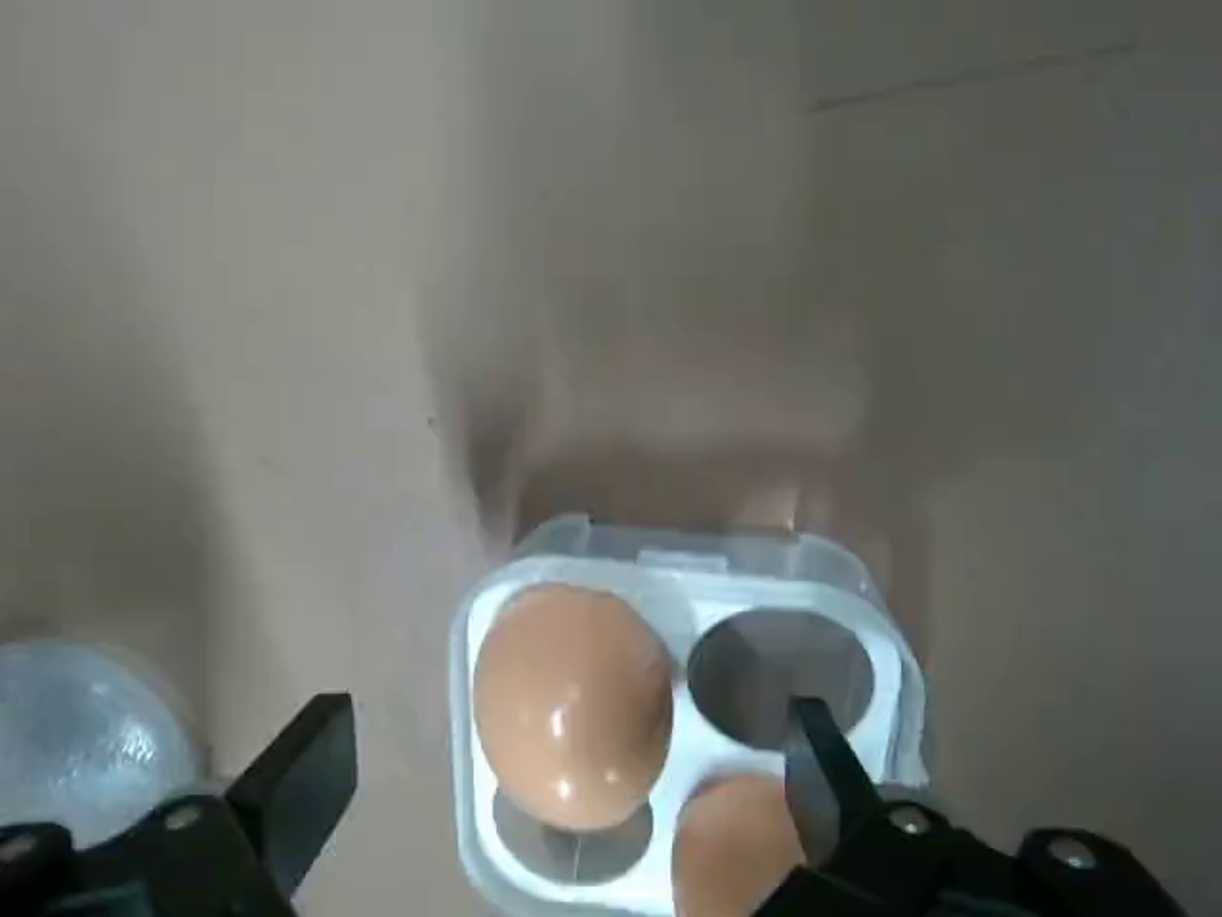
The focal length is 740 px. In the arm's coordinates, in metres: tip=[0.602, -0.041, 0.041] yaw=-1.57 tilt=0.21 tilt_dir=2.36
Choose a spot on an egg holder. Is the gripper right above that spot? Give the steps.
Egg holder: pixel (667, 564)
Where the gripper would land: (575, 709)
Offset right in the picture: about 0.017 m
Offset up in the picture: about 0.026 m
Picture right, in the arm's axes = (cos(yaw), sin(yaw)) = (cos(-1.57), sin(-1.57)) = (0.001, -1.000)
Picture up, in the arm's axes = (-sin(yaw), cos(yaw)) = (1.000, 0.001)
Move = offset right * picture right + offset up * picture up = 0.017 * (0.001, -1.000) + 0.026 * (1.000, 0.001) = (0.026, -0.017) m
Target = tip + move = (0.602, -0.041) + (0.026, -0.017) = (0.628, -0.058) m
Length of the move = sqrt(0.026^2 + (-0.017)^2) = 0.031 m
Lined up (within 0.02 m)? 0.031 >= 0.02, so no
